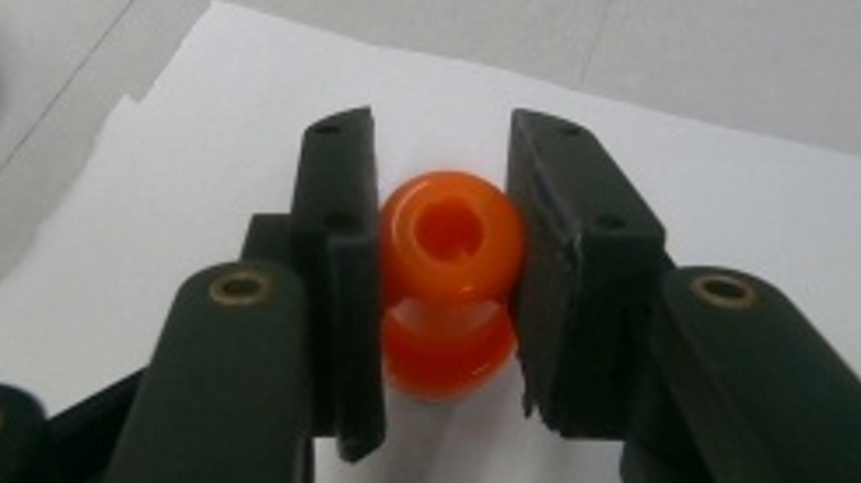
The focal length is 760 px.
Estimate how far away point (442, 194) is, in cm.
10.0
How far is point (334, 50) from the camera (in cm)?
14.7
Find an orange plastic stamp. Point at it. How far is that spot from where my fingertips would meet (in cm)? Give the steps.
Where the fingertips would meet: pixel (422, 219), depth ≈ 10.8 cm
Orange plastic stamp: pixel (446, 222), depth ≈ 10.1 cm
Forward = object depth - fingertip depth = 10.1 - 10.8 = -0.7 cm
Right of the fingertips ≈ 0.3 cm
Down from the fingertips ≈ 0.1 cm
Distance = √(forward² + right² + down²) = √((-0.7)² + 0.3² + 0.1²) = 0.8 cm
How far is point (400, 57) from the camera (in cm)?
14.6
